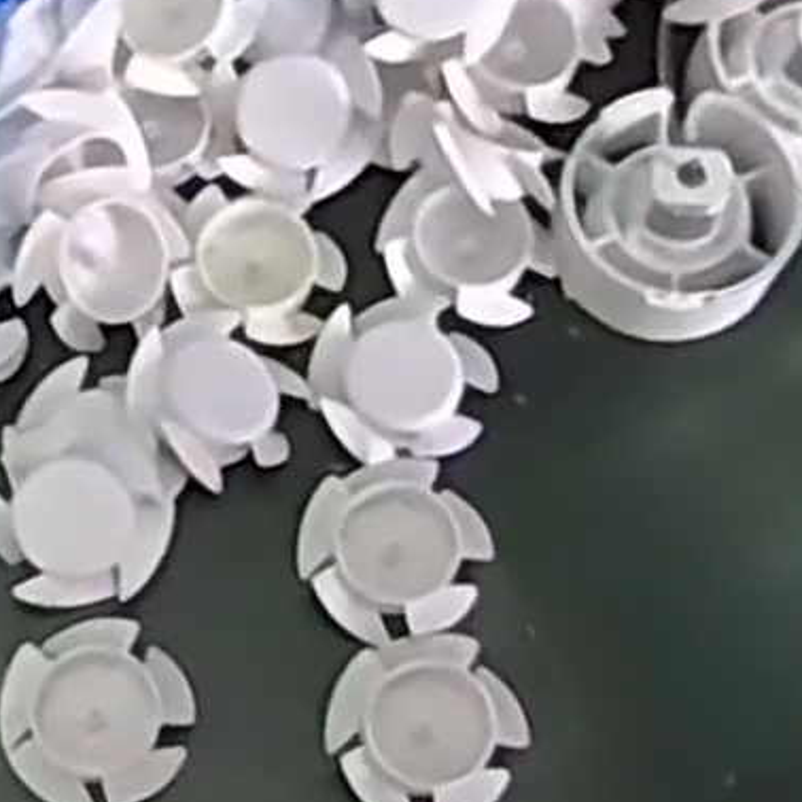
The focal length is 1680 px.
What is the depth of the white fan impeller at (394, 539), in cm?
37.6
